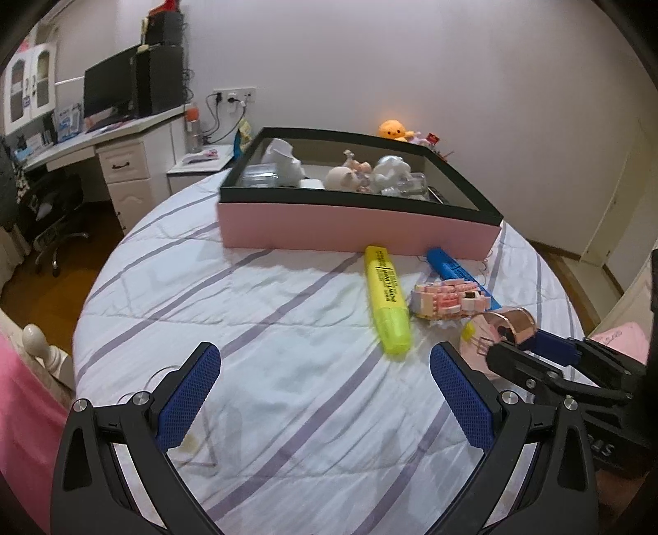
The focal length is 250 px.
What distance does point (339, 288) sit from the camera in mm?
194

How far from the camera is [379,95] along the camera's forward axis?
1.09m

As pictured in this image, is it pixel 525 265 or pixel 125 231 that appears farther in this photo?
pixel 125 231

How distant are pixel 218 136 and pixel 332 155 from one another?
3.883 ft

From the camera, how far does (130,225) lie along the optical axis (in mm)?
1007

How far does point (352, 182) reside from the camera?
268mm

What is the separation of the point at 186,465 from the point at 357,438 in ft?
0.30

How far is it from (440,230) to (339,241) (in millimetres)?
97

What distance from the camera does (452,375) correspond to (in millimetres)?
83

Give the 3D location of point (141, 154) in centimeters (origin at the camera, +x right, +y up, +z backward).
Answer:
(-75.6, 48.2, -77.4)

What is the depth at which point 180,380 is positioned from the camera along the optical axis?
74 millimetres

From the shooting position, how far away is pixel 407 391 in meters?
0.14

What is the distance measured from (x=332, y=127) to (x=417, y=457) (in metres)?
1.43

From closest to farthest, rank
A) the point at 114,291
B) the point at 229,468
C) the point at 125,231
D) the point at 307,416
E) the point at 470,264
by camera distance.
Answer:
the point at 229,468 → the point at 307,416 → the point at 114,291 → the point at 470,264 → the point at 125,231

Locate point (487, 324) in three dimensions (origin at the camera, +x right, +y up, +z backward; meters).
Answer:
(0.104, -0.034, -0.133)

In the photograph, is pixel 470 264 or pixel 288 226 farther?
pixel 470 264

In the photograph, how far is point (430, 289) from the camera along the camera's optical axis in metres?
0.17

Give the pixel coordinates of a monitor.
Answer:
(111, 89)
